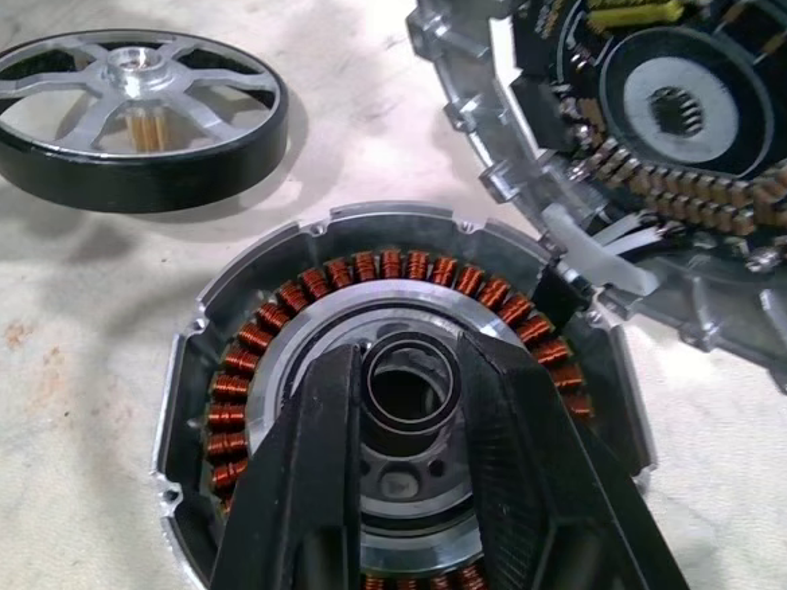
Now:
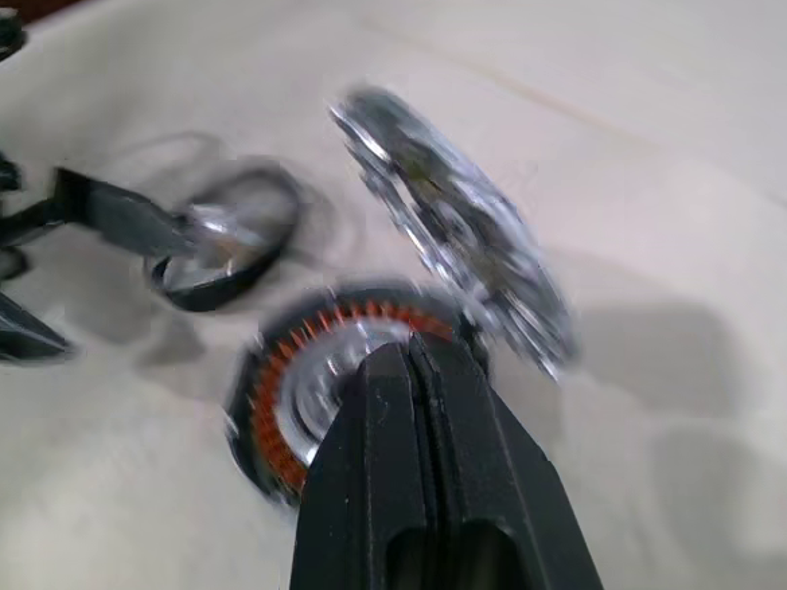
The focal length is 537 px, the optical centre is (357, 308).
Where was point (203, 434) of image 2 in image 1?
[96, 483]
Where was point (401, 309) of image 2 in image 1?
[439, 267]
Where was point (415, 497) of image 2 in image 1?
on the gripper
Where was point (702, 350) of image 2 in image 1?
out of view
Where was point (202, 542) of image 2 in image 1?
out of view
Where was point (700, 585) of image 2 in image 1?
out of view
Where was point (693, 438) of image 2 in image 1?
out of view
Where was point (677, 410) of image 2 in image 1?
out of view
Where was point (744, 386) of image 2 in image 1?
out of view
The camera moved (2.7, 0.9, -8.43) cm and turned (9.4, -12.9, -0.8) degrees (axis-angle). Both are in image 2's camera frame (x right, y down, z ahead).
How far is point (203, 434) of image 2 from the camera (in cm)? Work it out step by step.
Match in image 1: (96, 483)
Lens distortion: small
With the camera's turn undone = (96, 483) rotated by (-9.4, 12.9, 0.8) degrees = (218, 565)
Shift in y = 565 − 434 = 131 px
Pixels from centre = 565 − 308 = 257 px
Depth = (focal length × move down − pixels from centre × move ahead) ÷ shift = (537 × 0.9 − 257 × (-8.43)) ÷ 131 = (483.3 − (-2166.51)) ÷ 131 = 2649.81 ÷ 131 = 20.2 cm
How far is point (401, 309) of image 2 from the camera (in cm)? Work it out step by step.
Match in image 1: (439, 267)
Lens distortion: small
With the camera's turn undone = (439, 267) rotated by (-9.4, 12.9, 0.8) degrees = (570, 358)
Shift in x = 570 − 401 = 169 px
Pixels from centre = 570 − 357 = 213 px
Depth = (focal length × move right − pixels from centre × move ahead) ÷ shift = (537 × 2.7 − 213 × (-8.43)) ÷ 169 = (1449.9 − (-1795.59)) ÷ 169 = 3245.49 ÷ 169 = 19.2 cm
